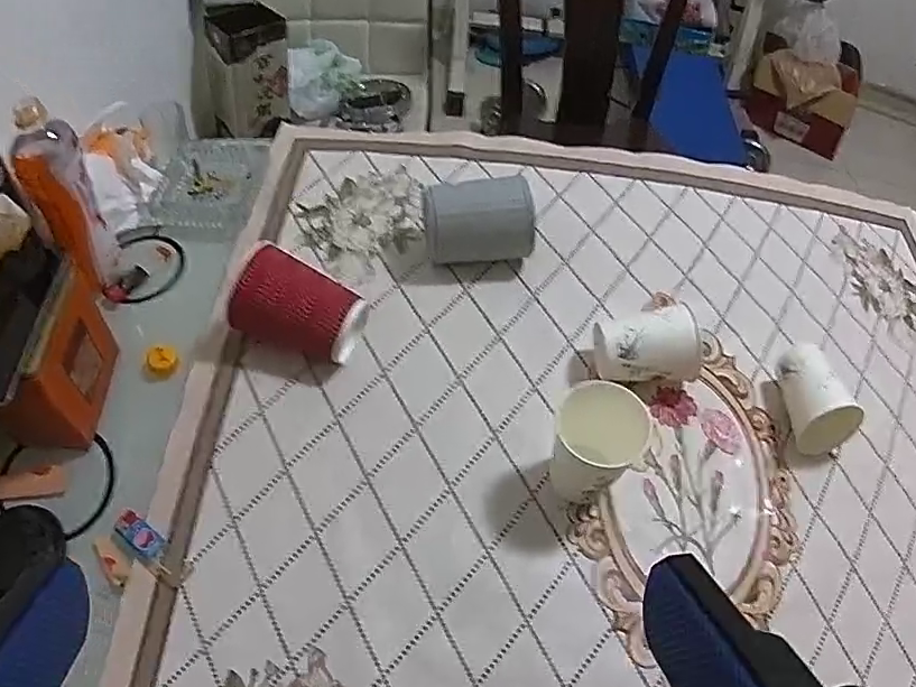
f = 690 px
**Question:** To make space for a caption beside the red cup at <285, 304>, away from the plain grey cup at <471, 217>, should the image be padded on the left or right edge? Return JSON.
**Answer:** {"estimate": "left"}

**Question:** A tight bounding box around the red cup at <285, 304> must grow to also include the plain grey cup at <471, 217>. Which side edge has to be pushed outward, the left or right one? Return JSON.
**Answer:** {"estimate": "right"}

